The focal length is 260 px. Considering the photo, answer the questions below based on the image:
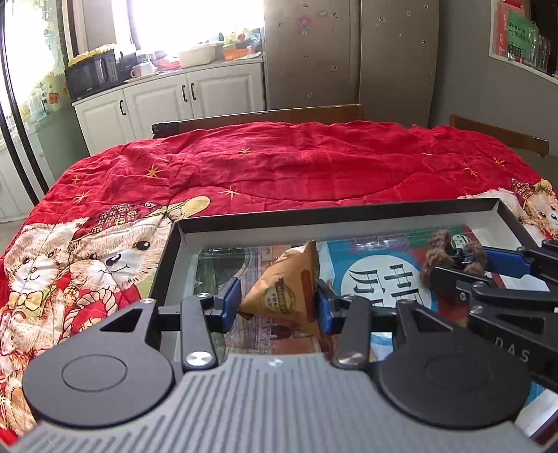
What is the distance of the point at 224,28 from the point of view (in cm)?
145.8

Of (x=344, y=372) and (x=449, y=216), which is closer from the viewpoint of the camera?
(x=344, y=372)

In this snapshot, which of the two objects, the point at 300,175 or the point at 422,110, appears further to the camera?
the point at 422,110

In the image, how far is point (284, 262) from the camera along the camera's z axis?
0.13 metres

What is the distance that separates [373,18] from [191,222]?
129.0 centimetres

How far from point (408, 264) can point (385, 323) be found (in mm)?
121

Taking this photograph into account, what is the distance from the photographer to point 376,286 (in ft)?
0.59

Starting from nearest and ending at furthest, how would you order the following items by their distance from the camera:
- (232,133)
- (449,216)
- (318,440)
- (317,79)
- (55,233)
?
(318,440) < (449,216) < (55,233) < (232,133) < (317,79)

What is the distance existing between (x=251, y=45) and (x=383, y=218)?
1.63 meters

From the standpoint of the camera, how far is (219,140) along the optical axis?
0.40m

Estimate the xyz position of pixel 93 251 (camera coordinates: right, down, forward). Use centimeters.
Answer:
(-19.8, 3.2, 22.9)

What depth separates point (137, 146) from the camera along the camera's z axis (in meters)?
0.39

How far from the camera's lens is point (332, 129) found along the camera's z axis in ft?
1.30

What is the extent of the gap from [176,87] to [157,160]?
52.35 inches

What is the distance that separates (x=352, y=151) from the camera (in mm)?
351

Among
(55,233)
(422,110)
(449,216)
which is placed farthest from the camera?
(422,110)

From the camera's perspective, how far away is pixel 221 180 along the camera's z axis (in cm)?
31.4

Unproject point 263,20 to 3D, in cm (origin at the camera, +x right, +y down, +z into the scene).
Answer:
(-5.8, -88.7, 89.1)

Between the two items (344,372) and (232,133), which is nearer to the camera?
(344,372)

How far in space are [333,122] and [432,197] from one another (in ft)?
0.96

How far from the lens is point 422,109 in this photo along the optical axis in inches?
46.54

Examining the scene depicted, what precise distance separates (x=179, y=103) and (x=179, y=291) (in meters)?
1.58

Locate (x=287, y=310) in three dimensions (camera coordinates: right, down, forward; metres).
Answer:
(0.006, 0.045, 0.127)
